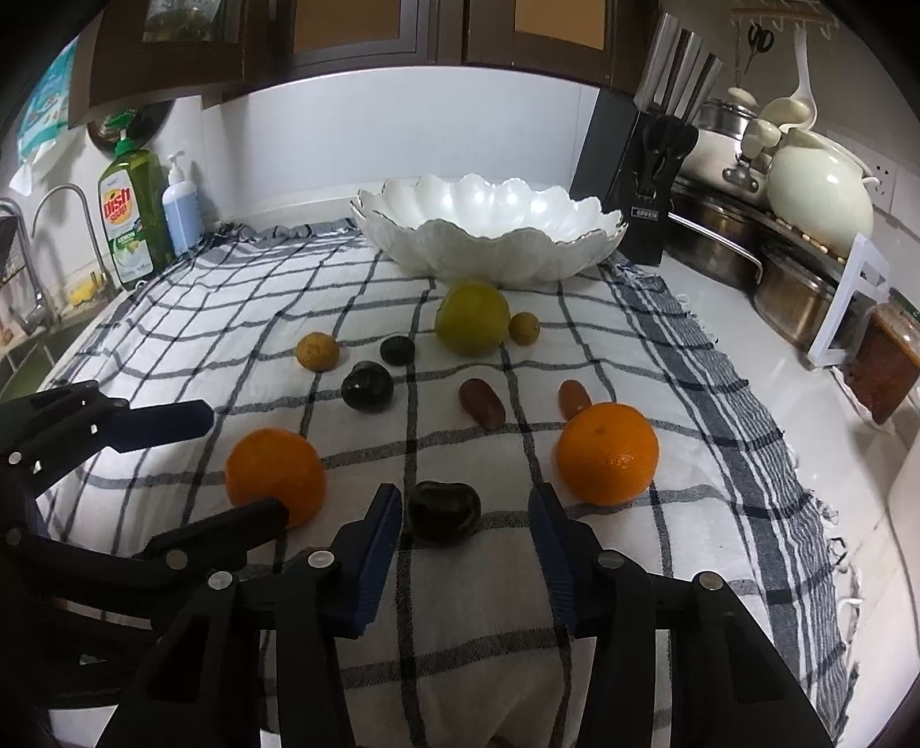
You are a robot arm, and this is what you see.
Input: need width of the green pear
Output: 4.5 cm
Input: Which object, the dark plum or the green pear, has more distance to the camera?
Output: The green pear
Input: Depth reading at the knife block?
Output: 32.0 cm
